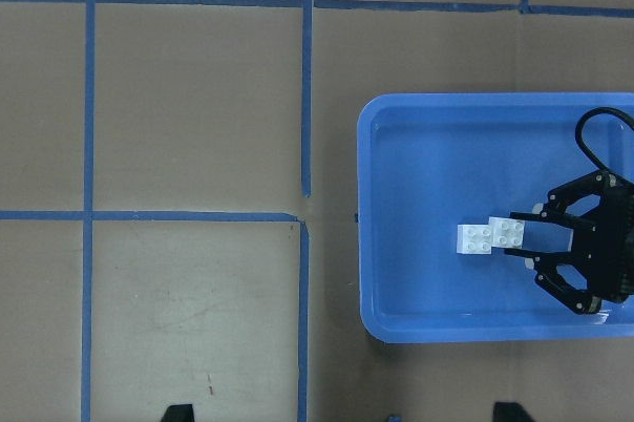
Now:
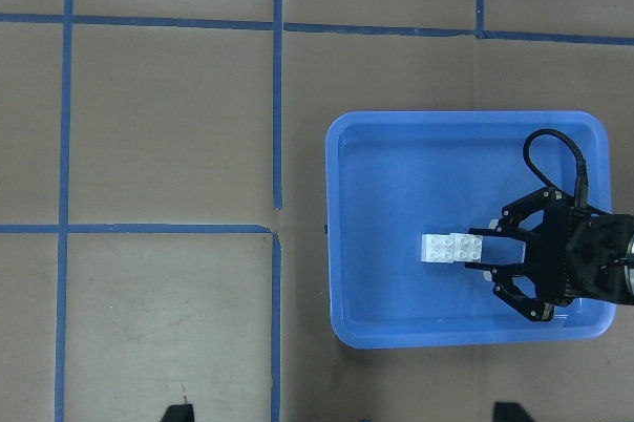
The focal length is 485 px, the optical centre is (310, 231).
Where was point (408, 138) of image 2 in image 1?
[445, 121]
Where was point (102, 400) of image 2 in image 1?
[128, 389]
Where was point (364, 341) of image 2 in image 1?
[396, 335]
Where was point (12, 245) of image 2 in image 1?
[37, 231]
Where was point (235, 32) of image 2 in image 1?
[263, 9]
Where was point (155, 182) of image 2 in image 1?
[181, 168]
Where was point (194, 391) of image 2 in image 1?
[220, 381]
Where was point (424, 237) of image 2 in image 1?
[460, 228]
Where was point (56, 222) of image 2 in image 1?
[81, 208]
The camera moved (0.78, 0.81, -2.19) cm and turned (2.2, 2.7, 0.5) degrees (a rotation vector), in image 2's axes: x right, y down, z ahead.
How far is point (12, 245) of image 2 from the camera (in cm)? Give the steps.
Same point in image 1: (37, 231)
Lens distortion: small
With the camera's turn undone = (37, 231) rotated by (-2.2, -2.7, -0.5) degrees = (6, 252)
Parallax in y = 252 - 245 = 7 px, too small to triangulate
Estimated depth ≈ 54.3 cm
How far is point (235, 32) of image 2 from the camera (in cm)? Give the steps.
Same point in image 1: (263, 9)
Lens distortion: small
With the camera's turn undone = (263, 9) rotated by (-2.2, -2.7, -0.5) degrees = (239, 30)
Parallax in x = 239 - 235 = 4 px, too small to triangulate
Estimated depth ≈ 57.0 cm
